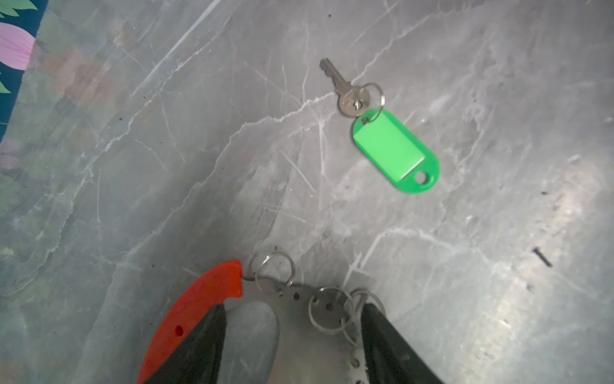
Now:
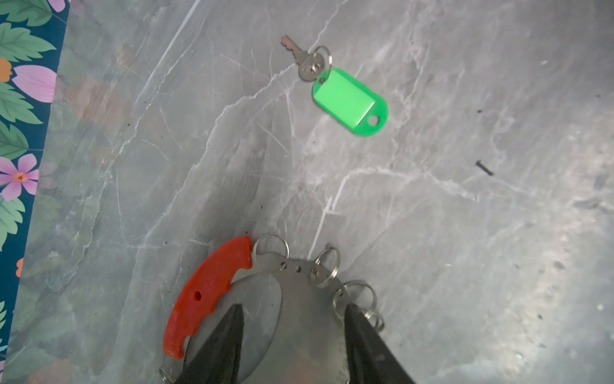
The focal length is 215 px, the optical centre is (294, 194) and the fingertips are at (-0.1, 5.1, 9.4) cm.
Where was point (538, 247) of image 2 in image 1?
[596, 358]
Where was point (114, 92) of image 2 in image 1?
[107, 76]
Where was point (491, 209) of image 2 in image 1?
[544, 303]
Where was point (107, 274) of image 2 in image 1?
[75, 288]
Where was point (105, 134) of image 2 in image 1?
[89, 123]
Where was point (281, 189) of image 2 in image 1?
[301, 232]
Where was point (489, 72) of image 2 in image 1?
[559, 152]
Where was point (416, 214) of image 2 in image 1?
[458, 292]
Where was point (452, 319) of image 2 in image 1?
out of view
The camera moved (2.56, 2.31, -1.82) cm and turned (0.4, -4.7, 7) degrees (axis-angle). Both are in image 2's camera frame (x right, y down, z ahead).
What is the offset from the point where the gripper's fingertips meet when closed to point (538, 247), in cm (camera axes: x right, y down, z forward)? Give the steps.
In image 1: (596, 358)
Lens distortion: small
With the camera's turn undone = (596, 358) rotated by (-0.4, 4.7, -7) degrees = (679, 339)
Disparity in x = 679 - 538 = 141 px
Pixels from centre = 679 - 294 = 385 px
Depth = (focal length * move right - pixels from centre * move ahead) / disparity = (215 * 2.56 - 385 * (-1.82)) / 141 = (550.4 - (-700.7)) / 141 = 1251.1 / 141 = 8.9 cm
Right of the camera = (x - centre x) * depth / focal length = (538 - 294) * 8.9 / 215 = 10.1 cm
Down from the camera = (y - centre y) * depth / focal length = (247 - 194) * 8.9 / 215 = 2.2 cm
Offset = (right, down, depth) - fingertips = (10.1, 2.2, 8.9) - (-0.1, 5.1, 9.4) = (10.2, -2.9, -0.5) cm
Between the fingers? no
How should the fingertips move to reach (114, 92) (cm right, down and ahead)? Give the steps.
In image 1: (107, 76)
Lens distortion: small
With the camera's turn undone = (107, 76) rotated by (-0.4, 4.7, -7) degrees = (125, 107)
Disparity in y = 107 - 92 = 15 px
Pixels from centre = 107 - 194 = -87 px
Depth = (focal length * move down - pixels from centre * move ahead) / disparity = (215 * 2.31 - (-87) * (-1.82)) / 15 = (496.65 - 158.34) / 15 = 338.31 / 15 = 22.6 cm
Right of the camera: about -18.9 cm
Down from the camera: about -10.1 cm
Offset = (right, down, depth) - fingertips = (-18.9, -10.1, 22.6) - (-0.1, 5.1, 9.4) = (-18.8, -15.2, 13.2) cm
Between the fingers? no
